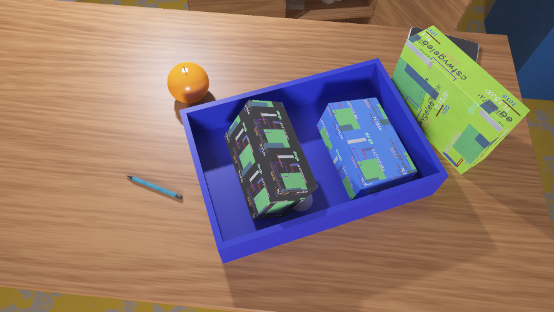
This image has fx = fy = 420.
| camera-to-pen located at <156, 187> distance | 0.721m |
| which farther point <257, 162> or point <408, 95> | Point <408, 95> |
| farther-by point <146, 306> vs the box located at <364, 147> | 0.692m |
| point <251, 270> depth from viewpoint | 0.661m |
| true distance the pen located at <156, 187> to the box located at <364, 147> | 0.363m |
| true distance point <251, 270> to point <257, 162> | 0.173m |
| Euclidean point <146, 306>–point <408, 95> | 1.091m |
| depth of point <535, 86> | 1.727m |
